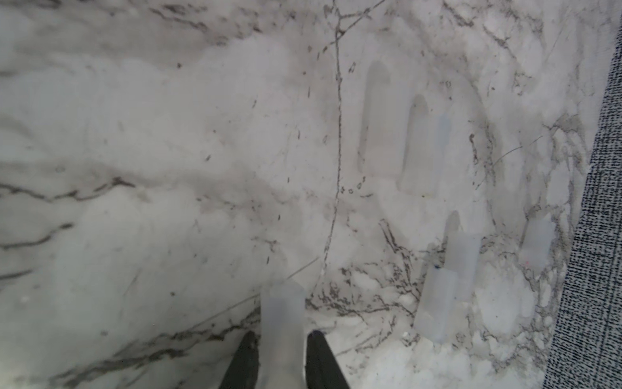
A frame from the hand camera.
What is the true 3D distance from point (349, 118) to point (183, 96), in centimetres? Round it.
7
Is it the case that point (26, 25) lies farther from the camera than point (349, 118)?
No.
Please estimate how far point (316, 380) lies from point (204, 344). Answer in centimetres. Round it.
4
How far back from the lens is point (204, 344), in centimetres? Round it.
9
What is the distance between the camera and point (183, 96), in centimetres? Round it.
8
